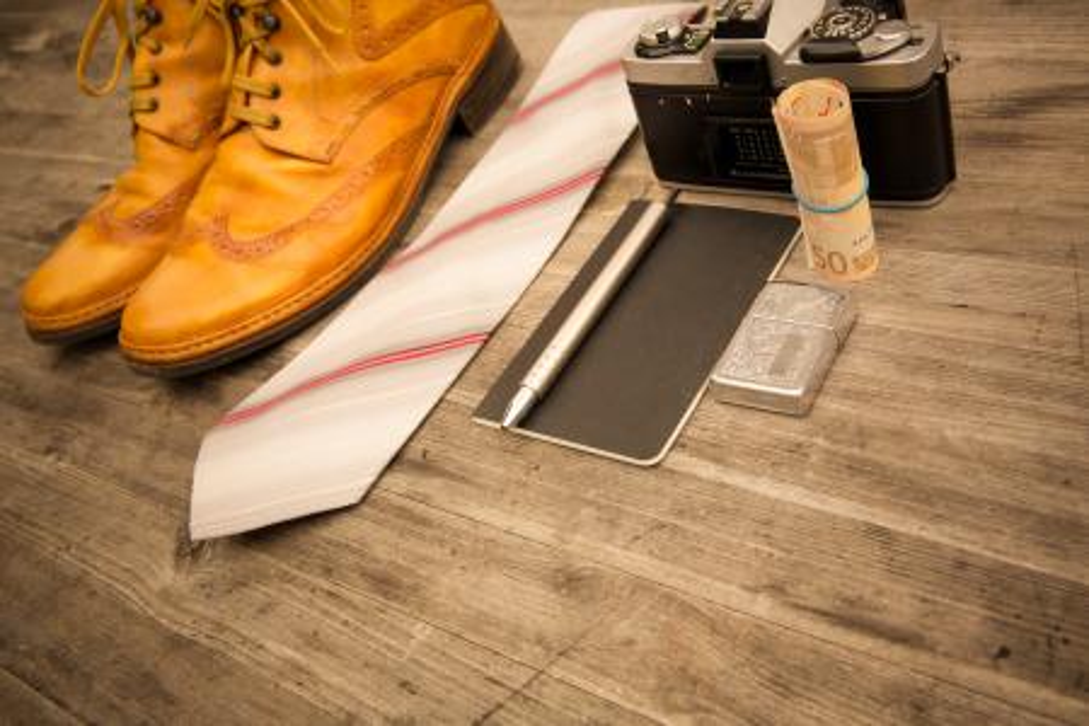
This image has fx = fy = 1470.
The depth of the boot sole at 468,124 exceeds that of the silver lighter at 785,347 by 19.3 cm.
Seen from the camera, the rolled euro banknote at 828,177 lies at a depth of 48.5 cm.
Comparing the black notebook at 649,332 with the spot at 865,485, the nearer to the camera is the spot at 865,485.
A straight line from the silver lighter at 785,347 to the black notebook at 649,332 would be 5.8 cm long.
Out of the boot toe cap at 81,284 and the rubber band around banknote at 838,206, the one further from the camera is the boot toe cap.
